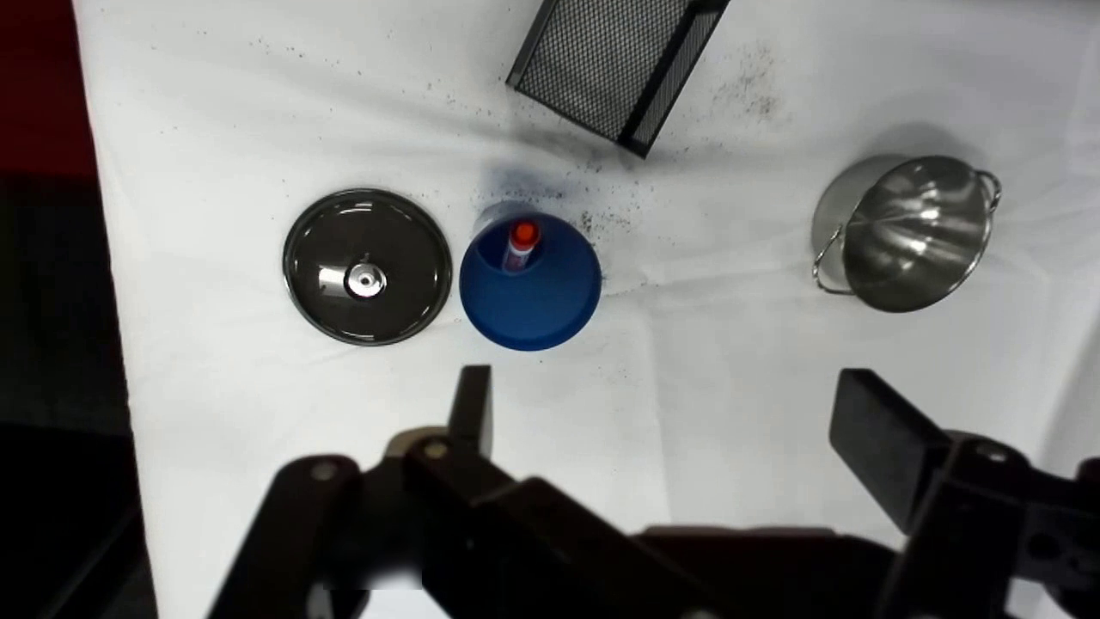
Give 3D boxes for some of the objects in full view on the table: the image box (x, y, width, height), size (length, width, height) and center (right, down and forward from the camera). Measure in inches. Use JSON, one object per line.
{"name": "silver metal bucket", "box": [811, 155, 190, 157], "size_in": [5.9, 4.9, 1.9], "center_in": [11.2, -2.4, 19.9]}

